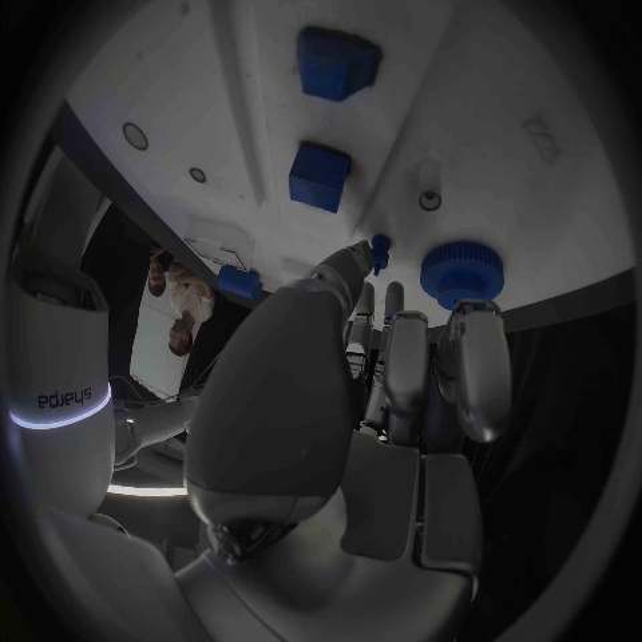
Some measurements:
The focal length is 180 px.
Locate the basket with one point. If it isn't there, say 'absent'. absent
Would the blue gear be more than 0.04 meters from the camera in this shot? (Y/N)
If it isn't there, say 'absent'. Y
